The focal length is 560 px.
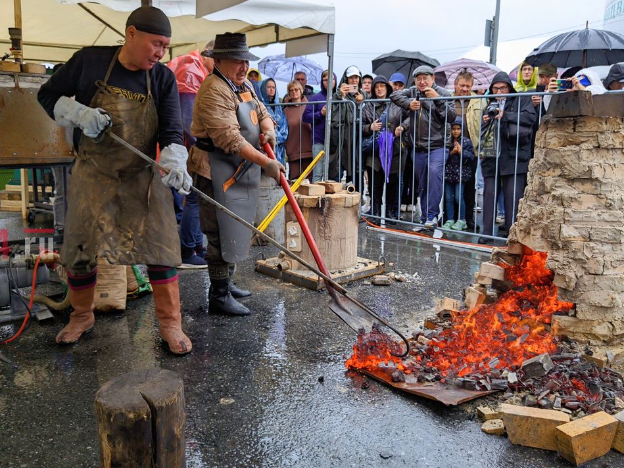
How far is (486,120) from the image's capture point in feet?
24.1

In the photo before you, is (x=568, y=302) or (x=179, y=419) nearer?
(x=179, y=419)

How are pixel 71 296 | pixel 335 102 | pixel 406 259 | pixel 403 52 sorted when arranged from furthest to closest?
pixel 403 52, pixel 335 102, pixel 406 259, pixel 71 296

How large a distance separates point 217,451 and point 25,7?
6.89 m

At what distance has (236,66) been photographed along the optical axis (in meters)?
4.35

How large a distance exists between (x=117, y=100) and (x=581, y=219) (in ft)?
10.4

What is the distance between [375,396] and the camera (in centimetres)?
336

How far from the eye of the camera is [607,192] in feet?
12.2

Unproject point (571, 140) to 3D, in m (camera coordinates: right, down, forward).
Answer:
(1.76, -0.63, 3.81)

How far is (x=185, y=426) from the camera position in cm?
296

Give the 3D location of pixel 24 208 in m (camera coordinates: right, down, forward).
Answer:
(-4.71, -0.42, 9.14)

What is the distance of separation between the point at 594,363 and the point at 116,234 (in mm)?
3284

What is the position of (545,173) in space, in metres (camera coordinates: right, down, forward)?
(1.65, -0.42, 3.96)

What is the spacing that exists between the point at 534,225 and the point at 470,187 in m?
4.18

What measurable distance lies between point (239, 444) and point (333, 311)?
1220 mm

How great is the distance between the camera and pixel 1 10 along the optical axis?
7149mm

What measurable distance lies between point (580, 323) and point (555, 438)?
1.27 meters

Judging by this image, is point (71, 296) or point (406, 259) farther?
point (406, 259)

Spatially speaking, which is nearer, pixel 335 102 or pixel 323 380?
pixel 323 380

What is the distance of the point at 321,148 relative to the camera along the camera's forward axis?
9.31 meters

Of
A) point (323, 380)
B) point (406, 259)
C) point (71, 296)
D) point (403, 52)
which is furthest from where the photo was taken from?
point (403, 52)

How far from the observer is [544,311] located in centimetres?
395

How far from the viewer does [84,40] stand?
8.41 meters
